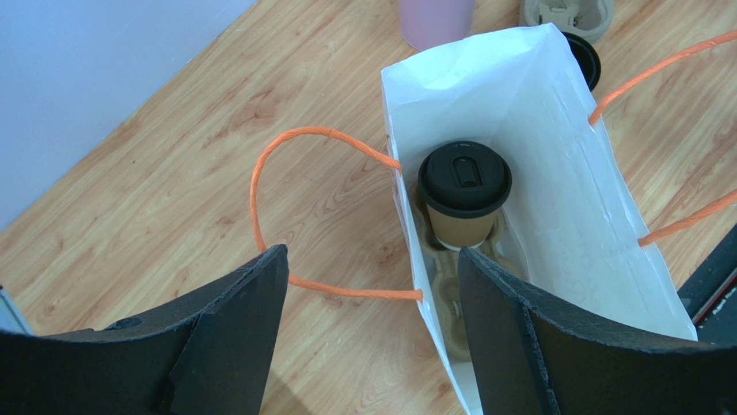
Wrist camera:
[request] Would you need to add to the bag at (490, 90)'s x-coordinate to reach the centre's x?
[reply] no
[request] Rotate the picture 90 degrees anticlockwise: which edge, top or bottom, is the bag at (490, 90) now closer to?
[reply] top
